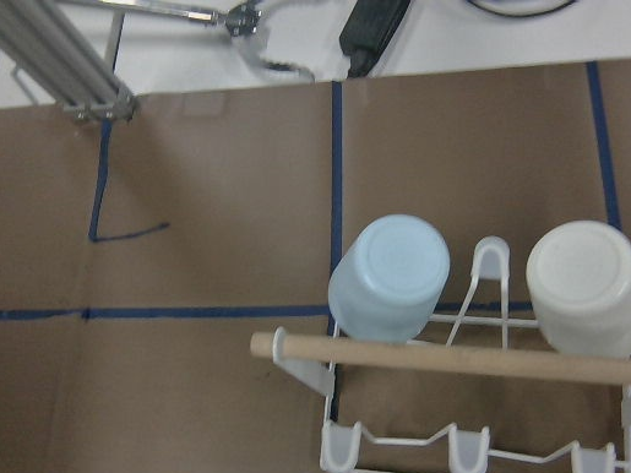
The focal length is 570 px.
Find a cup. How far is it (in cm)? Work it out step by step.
Pixel: (387, 282)
Endpoints: (343, 256), (435, 302)
Apparent size = √((435 − 343)² + (302 − 256)²) = 103 px
Real size ≈ 6.2 cm
Depth = focal length × real size ÷ apparent size = 570 × 6.2 ÷ 103 = 34.3 cm
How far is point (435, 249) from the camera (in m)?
0.334
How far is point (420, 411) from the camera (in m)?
0.454
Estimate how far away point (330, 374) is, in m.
0.441
